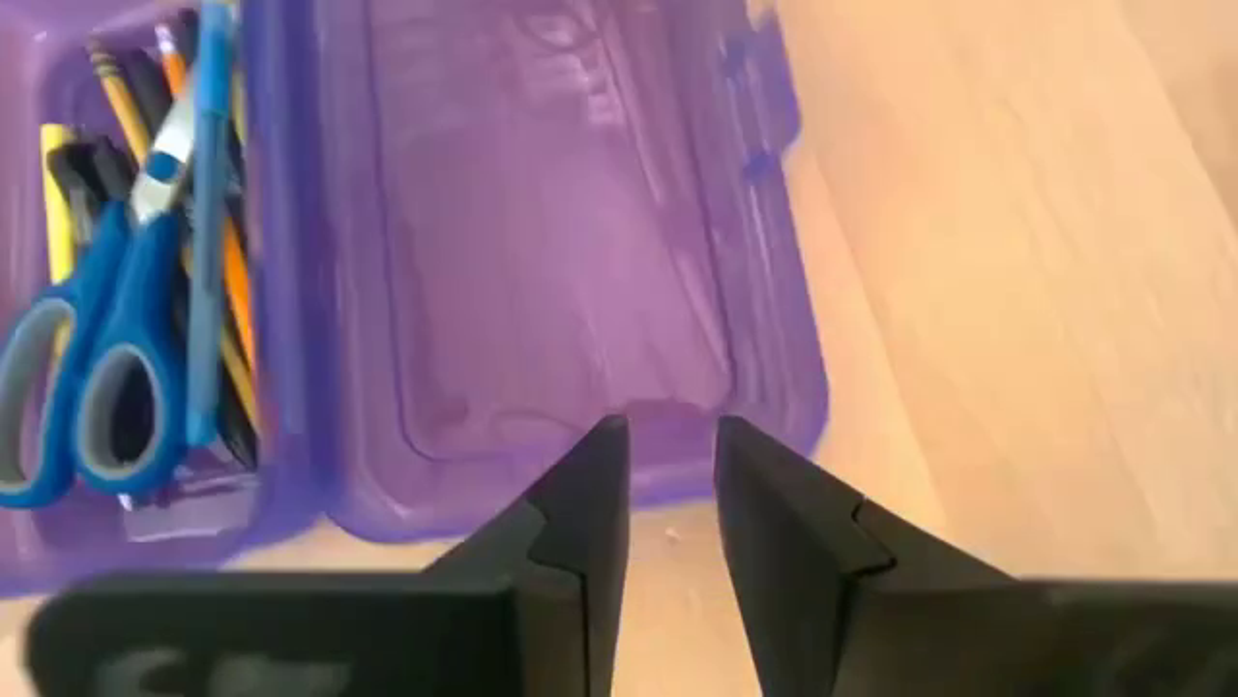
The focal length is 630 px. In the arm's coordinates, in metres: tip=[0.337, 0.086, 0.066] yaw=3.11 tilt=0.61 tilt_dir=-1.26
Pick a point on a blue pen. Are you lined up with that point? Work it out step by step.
Blue pen: at (207, 202)
Going straight down, the gripper lands at: (709, 464)
Offset right in the picture ≈ -0.157 m
Offset up in the picture ≈ 0.084 m
Picture right, in the arm's axes = (cos(yaw), sin(yaw)) = (cos(3.11), sin(3.11)) = (-1.000, 0.032)
Picture up, in the arm's axes = (-sin(yaw), cos(yaw)) = (-0.032, -1.000)
Move = offset right × picture right + offset up × picture up = -0.157 × (-1.000, 0.032) + 0.084 × (-0.032, -1.000) = (0.154, -0.089) m
New position = tip + move = (0.337, 0.086) + (0.154, -0.089) = (0.491, -0.003) m
Distance to move = √(0.154² + (-0.089)²) = 0.178 m
Lined up (within 0.02 m)? 0.178 ≥ 0.02, so no
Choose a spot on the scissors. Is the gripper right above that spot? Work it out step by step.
Scissors: at (113, 299)
Going straight down, the gripper lands at: (709, 464)
Offset right in the picture ≈ -0.190 m
Offset up in the picture ≈ 0.054 m
Picture right, in the arm's axes = (cos(yaw), sin(yaw)) = (cos(3.11), sin(3.11)) = (-1.000, 0.032)
Picture up, in the arm's axes = (-sin(yaw), cos(yaw)) = (-0.032, -1.000)
Move = offset right × picture right + offset up × picture up = -0.190 × (-1.000, 0.032) + 0.054 × (-0.032, -1.000) = (0.188, -0.060) m
New position = tip + move = (0.337, 0.086) + (0.188, -0.060) = (0.525, 0.026) m
Distance to move = √(0.188² + (-0.060)²) = 0.197 m
Lined up (within 0.02 m)? 0.197 ≥ 0.02, so no
